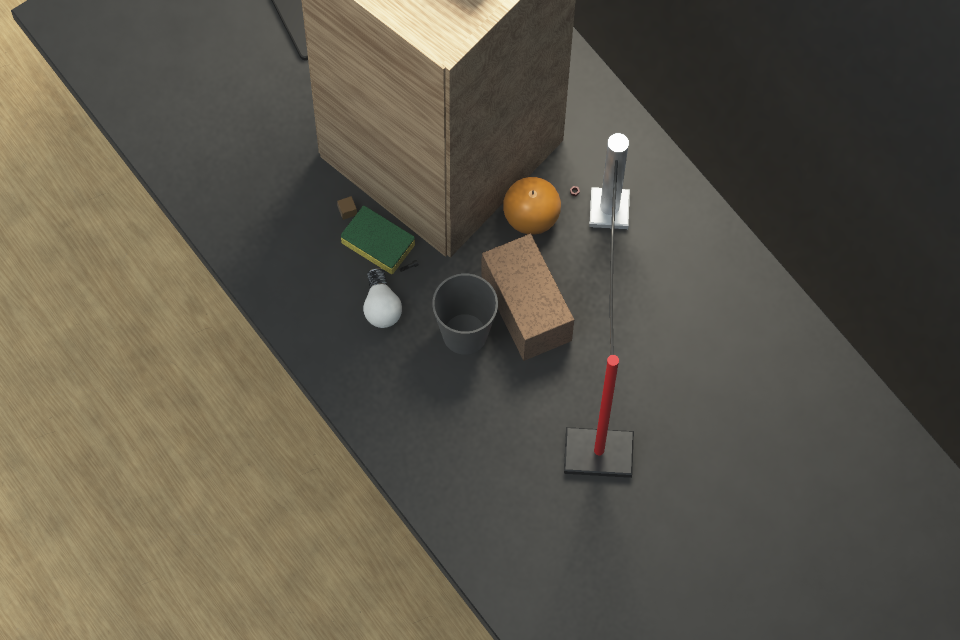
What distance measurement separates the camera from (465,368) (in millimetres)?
3511

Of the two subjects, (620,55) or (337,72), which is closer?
(337,72)

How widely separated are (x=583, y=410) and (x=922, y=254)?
1.951ft

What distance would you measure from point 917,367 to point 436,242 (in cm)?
87.6

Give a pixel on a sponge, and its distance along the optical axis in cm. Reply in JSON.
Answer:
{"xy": [377, 239], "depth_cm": 355.9}

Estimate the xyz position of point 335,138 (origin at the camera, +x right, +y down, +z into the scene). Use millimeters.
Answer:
(-208, -261, 3534)

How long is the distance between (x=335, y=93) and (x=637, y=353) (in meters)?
0.572

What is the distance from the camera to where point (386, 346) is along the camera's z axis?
3523 mm

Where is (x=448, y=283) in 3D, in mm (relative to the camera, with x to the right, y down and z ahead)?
(-44, -51, 3452)

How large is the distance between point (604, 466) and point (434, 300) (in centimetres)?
33.2

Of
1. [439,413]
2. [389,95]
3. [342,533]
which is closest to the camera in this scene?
[389,95]

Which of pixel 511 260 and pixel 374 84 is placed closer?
pixel 374 84

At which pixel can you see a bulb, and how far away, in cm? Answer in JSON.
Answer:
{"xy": [381, 301], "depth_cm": 349.0}

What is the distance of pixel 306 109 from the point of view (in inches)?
144.56

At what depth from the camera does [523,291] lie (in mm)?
3473

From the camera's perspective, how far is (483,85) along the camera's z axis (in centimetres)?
320.3

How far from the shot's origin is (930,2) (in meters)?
3.207

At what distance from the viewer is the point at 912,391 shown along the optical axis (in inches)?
158.24

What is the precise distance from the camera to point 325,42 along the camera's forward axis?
10.760 ft
